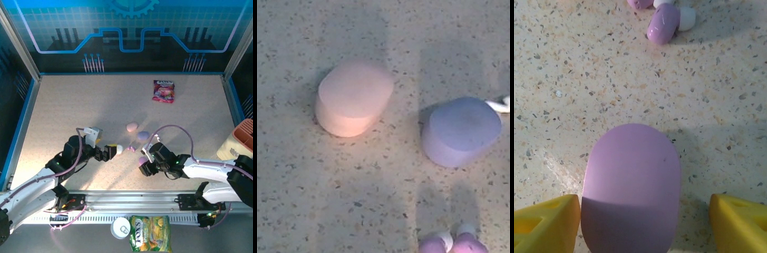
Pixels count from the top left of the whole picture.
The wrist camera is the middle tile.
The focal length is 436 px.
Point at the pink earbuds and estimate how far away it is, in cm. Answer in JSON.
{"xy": [472, 252], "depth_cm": 24.9}
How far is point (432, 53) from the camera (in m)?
0.366
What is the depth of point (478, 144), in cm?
28.5
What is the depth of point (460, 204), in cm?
28.3
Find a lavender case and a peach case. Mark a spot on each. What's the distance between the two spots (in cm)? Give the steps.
Lavender case: pixel (462, 130), depth ≈ 28.5 cm
Peach case: pixel (353, 98), depth ≈ 27.2 cm
Difference in the image plane ≈ 7.2 cm
Depth difference = 28.5 - 27.2 = 1.3 cm
Straight-line distance = √(difference in the image plane² + depth difference²) = √(7.2² + 1.3²) = 7.3 cm
